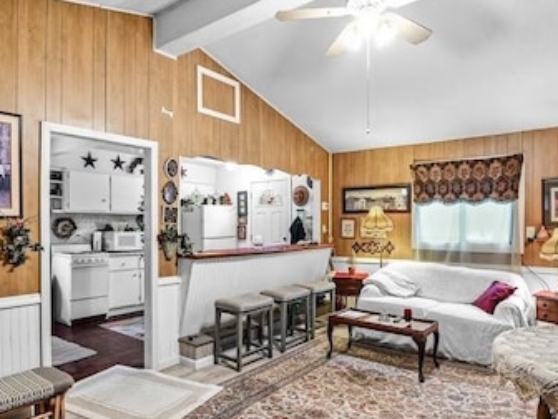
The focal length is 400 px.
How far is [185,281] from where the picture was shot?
13.1 ft

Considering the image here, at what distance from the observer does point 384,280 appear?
5130 mm

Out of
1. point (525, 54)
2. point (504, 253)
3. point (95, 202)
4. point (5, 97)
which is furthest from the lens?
point (95, 202)

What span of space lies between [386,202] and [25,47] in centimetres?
481

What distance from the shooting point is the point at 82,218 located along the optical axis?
6.28m

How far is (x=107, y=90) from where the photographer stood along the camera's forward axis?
3518mm

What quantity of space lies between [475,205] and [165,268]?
405 centimetres

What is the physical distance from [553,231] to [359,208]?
263cm

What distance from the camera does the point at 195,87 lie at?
4.29 metres

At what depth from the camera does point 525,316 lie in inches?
158

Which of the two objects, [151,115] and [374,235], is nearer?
[151,115]

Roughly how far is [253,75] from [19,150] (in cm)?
268

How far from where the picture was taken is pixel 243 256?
4.51m

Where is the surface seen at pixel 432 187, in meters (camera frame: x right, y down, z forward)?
(2.18, -0.30, 5.68)

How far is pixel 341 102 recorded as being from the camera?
5158 millimetres

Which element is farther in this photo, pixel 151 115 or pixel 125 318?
pixel 125 318

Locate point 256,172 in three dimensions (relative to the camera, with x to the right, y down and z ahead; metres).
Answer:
(-0.33, -0.54, 6.09)

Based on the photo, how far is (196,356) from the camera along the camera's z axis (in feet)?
12.5

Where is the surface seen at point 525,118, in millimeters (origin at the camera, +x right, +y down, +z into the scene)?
(2959, -1071, 4825)

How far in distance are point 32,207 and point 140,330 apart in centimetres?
257

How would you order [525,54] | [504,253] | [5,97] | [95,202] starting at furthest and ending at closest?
[95,202], [504,253], [525,54], [5,97]

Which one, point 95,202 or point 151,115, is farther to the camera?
point 95,202

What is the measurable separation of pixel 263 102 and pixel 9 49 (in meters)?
2.89
